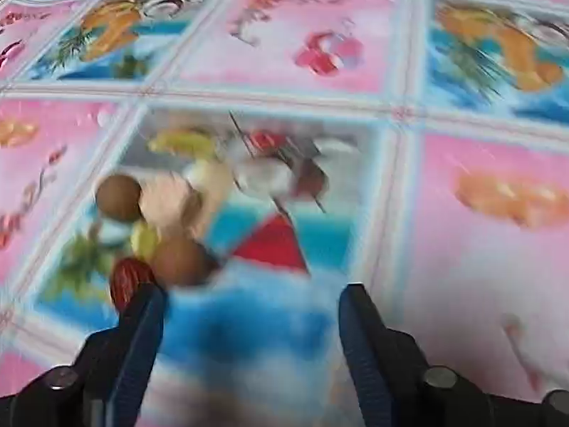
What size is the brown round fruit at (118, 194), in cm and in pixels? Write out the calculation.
Physical span: about 2.0 cm
Opposite edges: (117, 220), (119, 174)
Span in pixels = sqrt((119 - 117)^2 + (220 - 174)^2) = 46 px
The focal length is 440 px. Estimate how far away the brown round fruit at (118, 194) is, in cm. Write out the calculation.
Depth = focal length * physical span / span in pixels = 440 * 2.0 / 46 = 19.1 cm
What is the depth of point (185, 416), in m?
0.131
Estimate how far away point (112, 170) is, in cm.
21.6
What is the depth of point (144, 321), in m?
0.101
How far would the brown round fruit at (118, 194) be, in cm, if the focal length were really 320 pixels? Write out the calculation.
Depth = focal length * physical span / span in pixels = 320 * 2.0 / 46 = 13.9 cm
